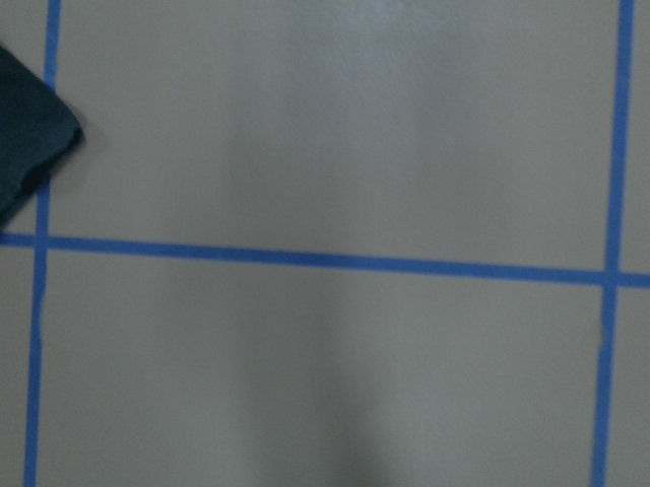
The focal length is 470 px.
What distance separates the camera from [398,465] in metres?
0.330

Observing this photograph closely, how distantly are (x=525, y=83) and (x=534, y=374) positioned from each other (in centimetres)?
19.9

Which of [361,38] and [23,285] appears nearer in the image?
[361,38]

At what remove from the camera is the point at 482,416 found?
325 millimetres

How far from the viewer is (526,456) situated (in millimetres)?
324

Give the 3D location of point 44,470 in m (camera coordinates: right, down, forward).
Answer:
(-0.209, 0.170, 0.347)

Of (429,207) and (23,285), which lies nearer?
(429,207)

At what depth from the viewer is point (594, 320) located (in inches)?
12.53

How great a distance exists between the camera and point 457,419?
32.7cm

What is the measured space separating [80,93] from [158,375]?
0.697 ft

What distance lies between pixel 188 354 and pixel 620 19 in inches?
14.79

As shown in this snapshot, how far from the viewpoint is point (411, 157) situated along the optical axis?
323mm

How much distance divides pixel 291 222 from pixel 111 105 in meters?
0.157

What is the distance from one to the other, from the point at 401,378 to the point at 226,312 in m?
0.132

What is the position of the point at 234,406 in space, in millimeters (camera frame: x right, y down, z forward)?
(-66, 118, 337)

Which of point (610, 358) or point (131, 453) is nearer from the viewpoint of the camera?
point (610, 358)

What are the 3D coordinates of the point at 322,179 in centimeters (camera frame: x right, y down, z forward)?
(-0.3, -4.4, 32.8)

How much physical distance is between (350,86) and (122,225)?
19.0 cm

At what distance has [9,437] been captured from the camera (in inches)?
13.70

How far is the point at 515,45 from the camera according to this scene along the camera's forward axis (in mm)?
317

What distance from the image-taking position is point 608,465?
32.0 centimetres
